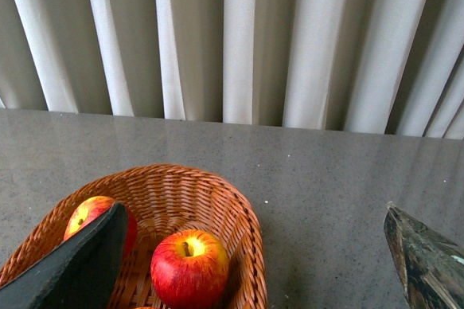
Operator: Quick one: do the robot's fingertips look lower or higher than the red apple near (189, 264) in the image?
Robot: Higher
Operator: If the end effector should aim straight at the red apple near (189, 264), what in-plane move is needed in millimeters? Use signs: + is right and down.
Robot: [-38, 157]
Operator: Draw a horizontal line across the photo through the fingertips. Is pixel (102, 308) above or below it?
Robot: Below
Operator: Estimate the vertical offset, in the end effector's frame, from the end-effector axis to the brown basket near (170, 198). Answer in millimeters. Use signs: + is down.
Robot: 207
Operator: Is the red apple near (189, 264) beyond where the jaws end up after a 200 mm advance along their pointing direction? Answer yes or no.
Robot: No
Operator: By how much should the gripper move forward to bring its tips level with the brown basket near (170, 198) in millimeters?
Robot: 260
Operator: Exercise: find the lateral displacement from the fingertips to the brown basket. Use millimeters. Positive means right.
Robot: -81
